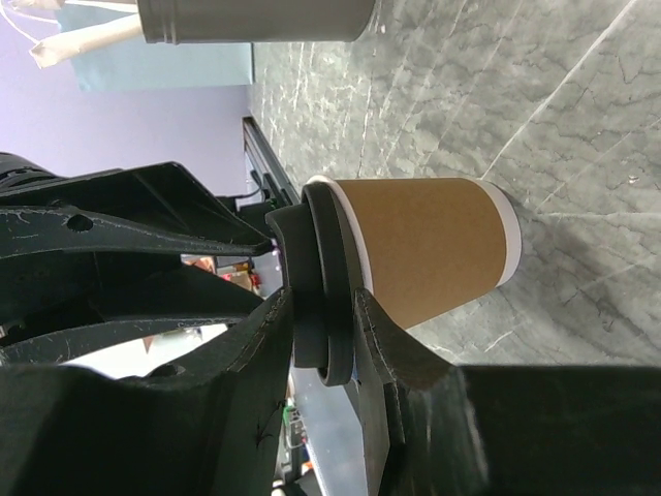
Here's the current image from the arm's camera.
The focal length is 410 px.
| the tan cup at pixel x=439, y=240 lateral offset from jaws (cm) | right 4.7 |
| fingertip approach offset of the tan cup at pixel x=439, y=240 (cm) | 2.8 |
